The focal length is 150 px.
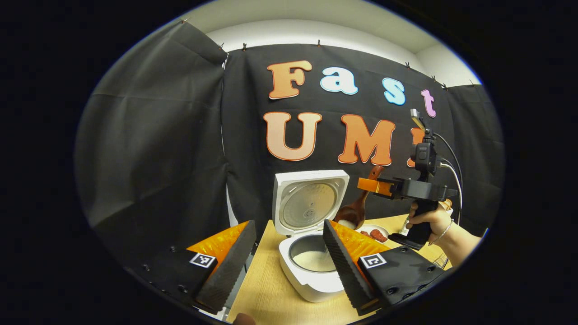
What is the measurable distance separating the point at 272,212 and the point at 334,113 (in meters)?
0.67

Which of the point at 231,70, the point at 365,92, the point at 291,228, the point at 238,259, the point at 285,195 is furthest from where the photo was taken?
the point at 231,70

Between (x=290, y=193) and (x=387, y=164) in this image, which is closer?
(x=290, y=193)

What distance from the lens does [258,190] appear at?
3.103 feet

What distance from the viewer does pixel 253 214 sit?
975mm

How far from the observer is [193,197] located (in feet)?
1.96

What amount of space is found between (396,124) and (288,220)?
870 mm

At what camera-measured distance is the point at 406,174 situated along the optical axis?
0.72 m

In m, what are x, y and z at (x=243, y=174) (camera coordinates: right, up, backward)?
(-0.298, -0.070, -0.914)

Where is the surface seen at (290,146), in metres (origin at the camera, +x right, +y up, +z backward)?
(0.010, 0.117, -0.815)

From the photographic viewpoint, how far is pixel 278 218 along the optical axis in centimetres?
38.4

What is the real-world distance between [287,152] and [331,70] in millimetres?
671

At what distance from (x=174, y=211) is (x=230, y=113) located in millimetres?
721

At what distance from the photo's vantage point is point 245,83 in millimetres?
789

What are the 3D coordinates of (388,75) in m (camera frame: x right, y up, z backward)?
(0.693, 0.706, -0.624)

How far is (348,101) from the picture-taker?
0.72 metres

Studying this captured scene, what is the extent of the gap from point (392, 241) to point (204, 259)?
2.577ft

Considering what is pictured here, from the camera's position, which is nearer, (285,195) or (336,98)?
(285,195)

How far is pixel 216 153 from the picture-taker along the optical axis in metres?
0.80

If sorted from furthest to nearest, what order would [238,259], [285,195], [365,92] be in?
[365,92] → [285,195] → [238,259]

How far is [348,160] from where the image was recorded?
772mm

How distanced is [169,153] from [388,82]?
1318mm
